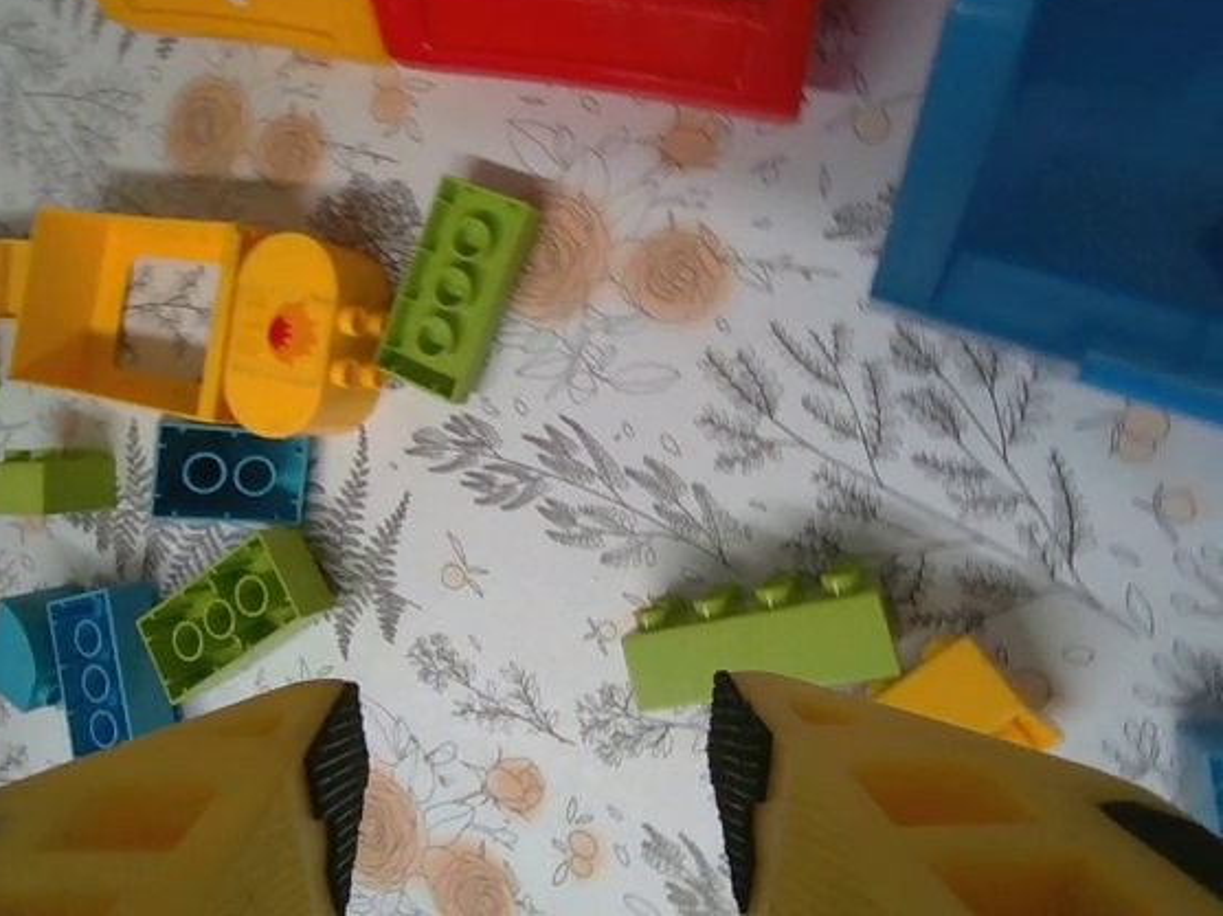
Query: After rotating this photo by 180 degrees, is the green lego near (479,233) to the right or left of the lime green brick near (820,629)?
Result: right
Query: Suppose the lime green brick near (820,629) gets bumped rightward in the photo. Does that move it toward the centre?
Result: no
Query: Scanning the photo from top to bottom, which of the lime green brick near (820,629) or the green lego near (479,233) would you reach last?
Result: the lime green brick
